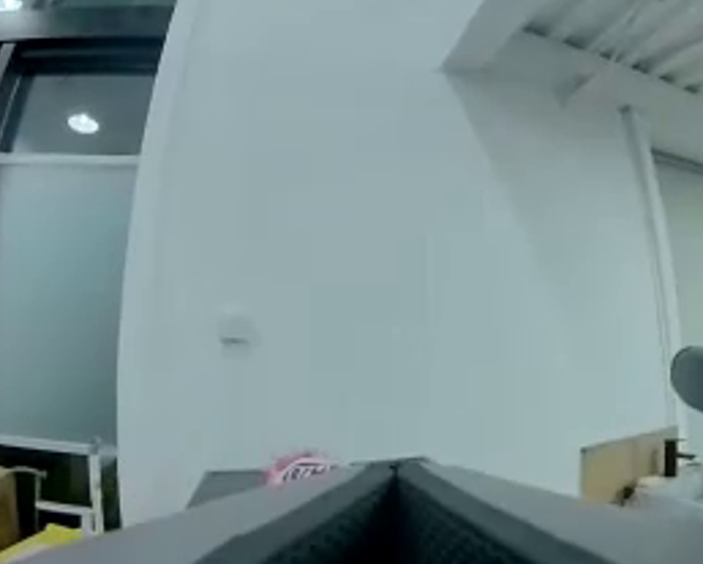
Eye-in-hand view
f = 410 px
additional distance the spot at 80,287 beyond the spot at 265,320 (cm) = 21
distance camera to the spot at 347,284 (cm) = 143
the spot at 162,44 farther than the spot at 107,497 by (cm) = 30
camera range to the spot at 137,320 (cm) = 127
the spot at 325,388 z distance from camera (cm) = 135
